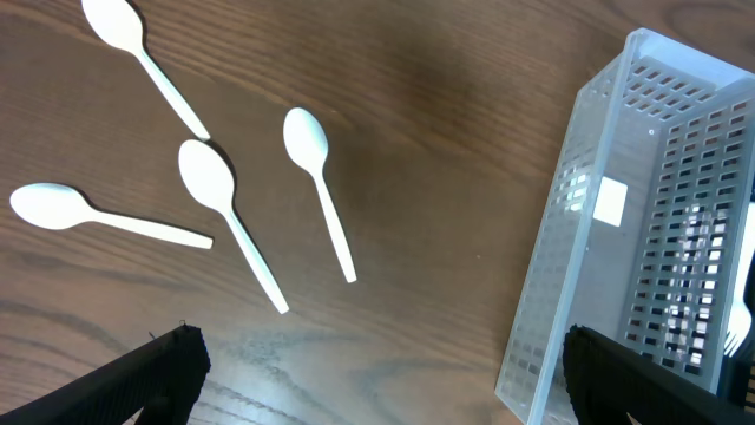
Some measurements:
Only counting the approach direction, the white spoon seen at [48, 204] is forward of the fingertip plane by two hundred seventeen millimetres.
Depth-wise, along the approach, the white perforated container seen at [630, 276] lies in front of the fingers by two hundred thirty-eight millimetres.
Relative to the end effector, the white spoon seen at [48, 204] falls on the left.
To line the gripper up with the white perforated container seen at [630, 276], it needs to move two hundred forty-seven millimetres to the right.
